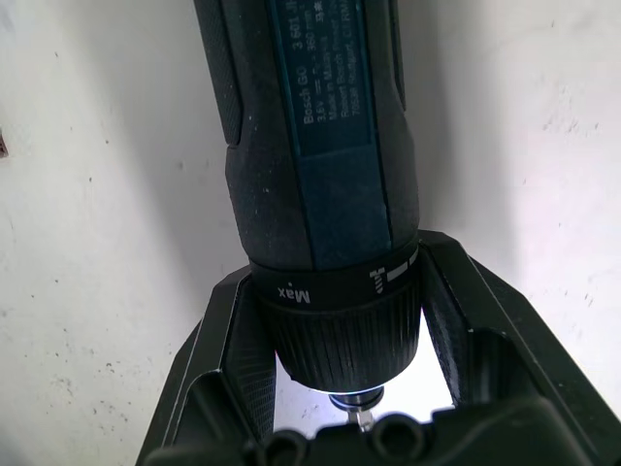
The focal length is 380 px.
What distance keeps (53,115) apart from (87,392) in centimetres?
12.2

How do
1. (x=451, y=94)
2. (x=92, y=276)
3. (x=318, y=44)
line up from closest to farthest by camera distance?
1. (x=318, y=44)
2. (x=451, y=94)
3. (x=92, y=276)

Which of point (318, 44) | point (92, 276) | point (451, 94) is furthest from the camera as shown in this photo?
point (92, 276)

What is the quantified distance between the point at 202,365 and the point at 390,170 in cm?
4.7

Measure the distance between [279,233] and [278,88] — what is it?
2.5 cm

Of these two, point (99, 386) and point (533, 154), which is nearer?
point (533, 154)

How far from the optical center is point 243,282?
0.268 ft

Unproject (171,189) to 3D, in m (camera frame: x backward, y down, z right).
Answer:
(-0.114, -0.012, -0.042)

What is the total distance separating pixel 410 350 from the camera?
87 millimetres

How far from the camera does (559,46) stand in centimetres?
8.5

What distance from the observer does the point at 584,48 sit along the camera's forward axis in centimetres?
8.5

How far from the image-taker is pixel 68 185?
12.6 centimetres

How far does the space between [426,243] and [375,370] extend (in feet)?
0.097

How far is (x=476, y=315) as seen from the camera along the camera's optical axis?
6.3 centimetres

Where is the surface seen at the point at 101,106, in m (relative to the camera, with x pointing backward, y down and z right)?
(-0.111, -0.036, -0.062)

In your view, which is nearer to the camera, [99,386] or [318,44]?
[318,44]

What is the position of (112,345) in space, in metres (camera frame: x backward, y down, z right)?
(-0.150, 0.046, -0.079)

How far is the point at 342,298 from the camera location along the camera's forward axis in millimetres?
73

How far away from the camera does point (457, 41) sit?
0.088 meters

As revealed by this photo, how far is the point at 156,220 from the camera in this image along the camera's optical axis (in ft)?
0.394

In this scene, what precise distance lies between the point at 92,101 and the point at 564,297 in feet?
0.489

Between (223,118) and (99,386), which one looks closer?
(223,118)

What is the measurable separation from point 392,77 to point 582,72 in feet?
0.176
